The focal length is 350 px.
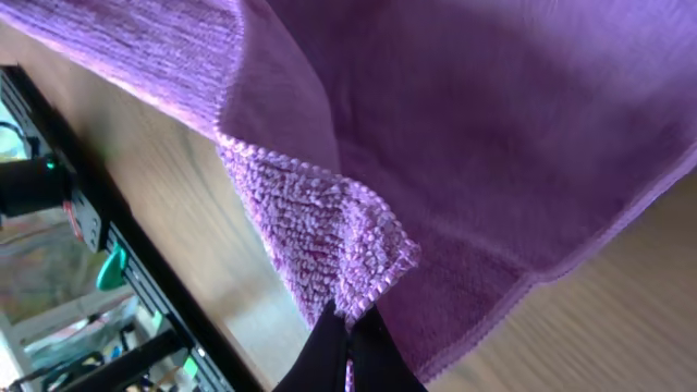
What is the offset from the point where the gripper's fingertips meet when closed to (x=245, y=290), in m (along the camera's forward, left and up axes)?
(0.217, 0.088, -0.050)

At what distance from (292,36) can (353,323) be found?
172mm

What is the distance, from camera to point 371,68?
7.36 inches

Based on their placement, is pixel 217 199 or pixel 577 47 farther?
pixel 217 199

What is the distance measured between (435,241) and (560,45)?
9.7 cm

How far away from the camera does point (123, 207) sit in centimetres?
40.7

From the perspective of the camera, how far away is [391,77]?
0.600 ft

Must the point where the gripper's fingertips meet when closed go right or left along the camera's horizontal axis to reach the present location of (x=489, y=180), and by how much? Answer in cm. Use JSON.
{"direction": "right", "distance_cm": 6.8}

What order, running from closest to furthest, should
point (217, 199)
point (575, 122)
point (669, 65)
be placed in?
point (669, 65) < point (575, 122) < point (217, 199)

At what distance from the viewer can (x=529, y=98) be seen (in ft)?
0.493

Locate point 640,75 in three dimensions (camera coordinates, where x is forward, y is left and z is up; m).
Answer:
(0.128, -0.108, 0.044)

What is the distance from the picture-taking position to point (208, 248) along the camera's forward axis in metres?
0.330

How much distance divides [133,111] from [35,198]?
17.4 cm

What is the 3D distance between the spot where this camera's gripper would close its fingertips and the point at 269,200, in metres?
0.042

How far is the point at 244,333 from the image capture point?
1.084 ft

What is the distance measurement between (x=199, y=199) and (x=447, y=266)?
0.239 meters

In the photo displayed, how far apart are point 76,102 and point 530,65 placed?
47.9cm

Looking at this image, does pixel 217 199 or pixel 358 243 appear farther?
pixel 217 199

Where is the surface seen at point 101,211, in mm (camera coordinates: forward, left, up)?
(391, 272, -19)

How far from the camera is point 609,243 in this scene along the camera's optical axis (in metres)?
0.151

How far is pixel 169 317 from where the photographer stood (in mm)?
367

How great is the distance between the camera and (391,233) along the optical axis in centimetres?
8.9

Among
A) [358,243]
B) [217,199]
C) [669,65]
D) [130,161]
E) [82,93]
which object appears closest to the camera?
[358,243]

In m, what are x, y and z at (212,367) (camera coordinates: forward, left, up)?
(0.349, 0.132, -0.172)

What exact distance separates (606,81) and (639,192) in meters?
0.046

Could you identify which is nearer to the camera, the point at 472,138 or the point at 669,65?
the point at 669,65

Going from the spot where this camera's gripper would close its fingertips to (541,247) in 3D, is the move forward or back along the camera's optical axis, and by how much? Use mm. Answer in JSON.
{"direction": "forward", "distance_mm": 63}
